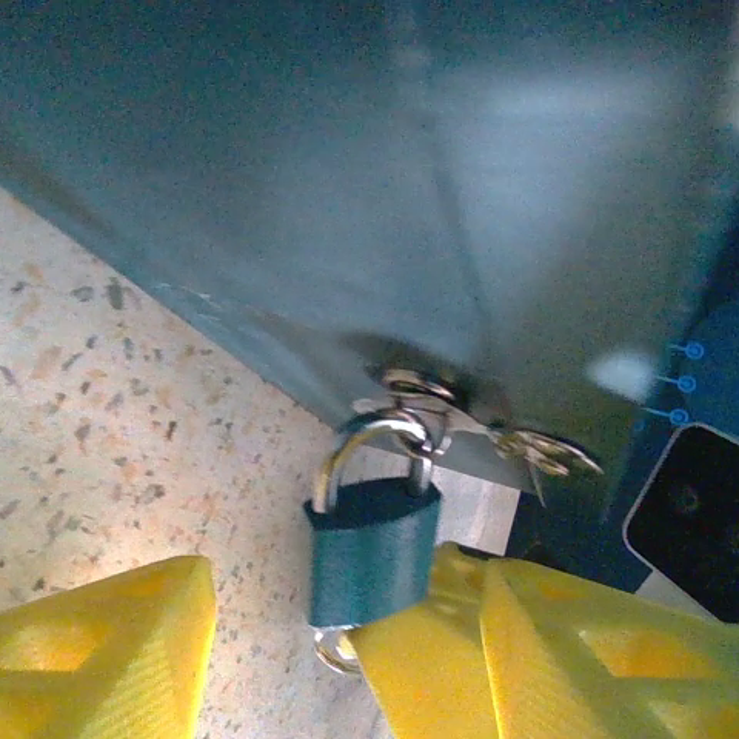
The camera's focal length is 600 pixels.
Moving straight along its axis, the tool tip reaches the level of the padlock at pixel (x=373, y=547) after 1 cm.
